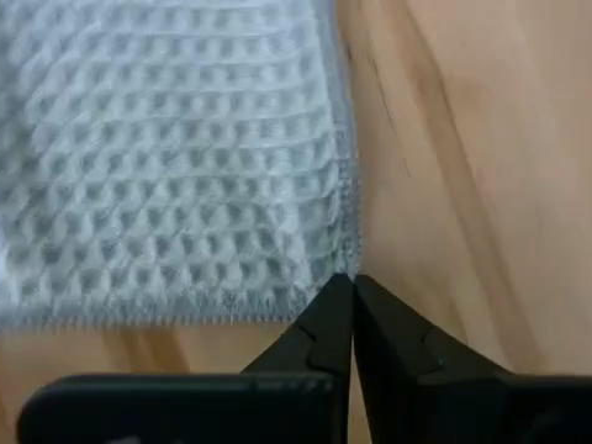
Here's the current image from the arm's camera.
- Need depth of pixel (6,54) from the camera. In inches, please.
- approximately 4.1 inches
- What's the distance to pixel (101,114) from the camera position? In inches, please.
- approximately 4.2 inches
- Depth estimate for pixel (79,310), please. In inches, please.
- approximately 4.2 inches
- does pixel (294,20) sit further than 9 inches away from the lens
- nope
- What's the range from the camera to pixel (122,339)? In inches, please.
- approximately 4.4 inches
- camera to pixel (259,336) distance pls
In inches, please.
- approximately 4.4 inches
